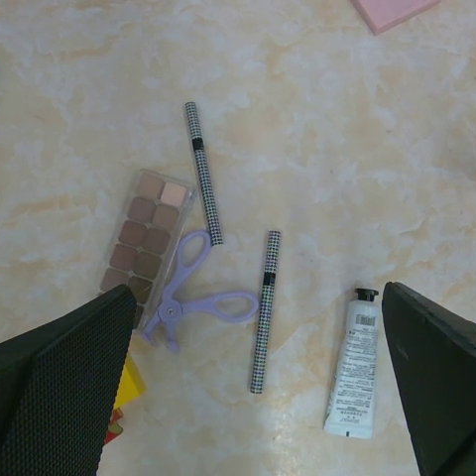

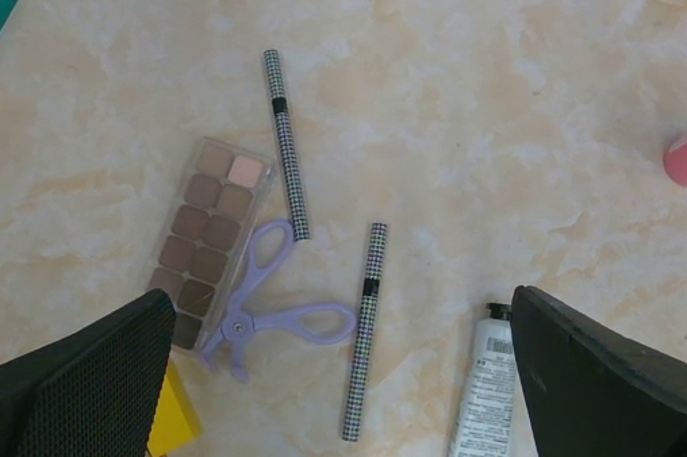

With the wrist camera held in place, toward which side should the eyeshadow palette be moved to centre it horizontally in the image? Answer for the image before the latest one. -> right
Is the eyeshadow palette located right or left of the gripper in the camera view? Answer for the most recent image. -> left
